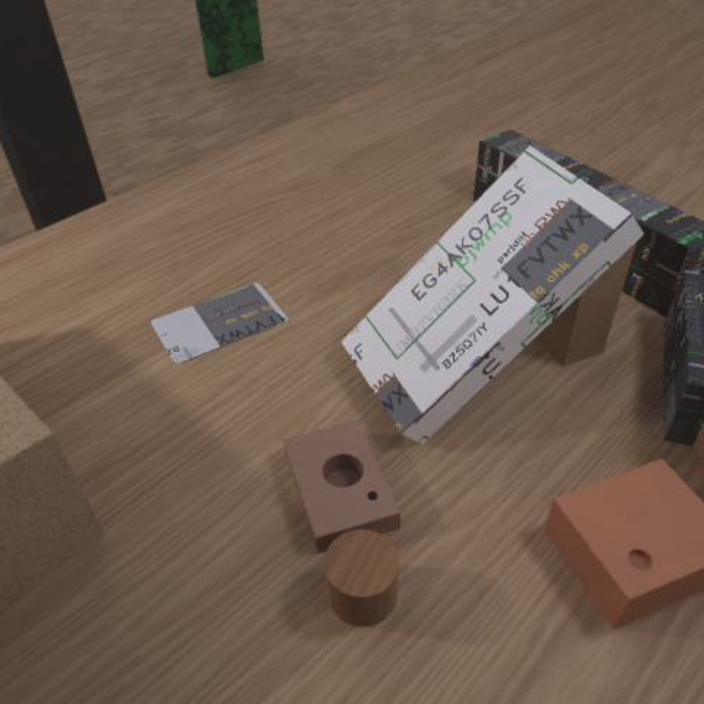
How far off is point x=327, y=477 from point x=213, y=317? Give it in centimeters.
16.8

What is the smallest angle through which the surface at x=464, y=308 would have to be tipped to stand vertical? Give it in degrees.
50

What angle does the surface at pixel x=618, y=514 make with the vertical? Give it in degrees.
90

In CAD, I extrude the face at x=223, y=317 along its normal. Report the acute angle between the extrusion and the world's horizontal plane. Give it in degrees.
90

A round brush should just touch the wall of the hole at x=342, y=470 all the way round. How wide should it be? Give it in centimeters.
2.2

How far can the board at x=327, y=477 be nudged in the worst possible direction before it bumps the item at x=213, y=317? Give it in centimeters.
10.8

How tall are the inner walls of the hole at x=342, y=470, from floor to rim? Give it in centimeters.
1.3

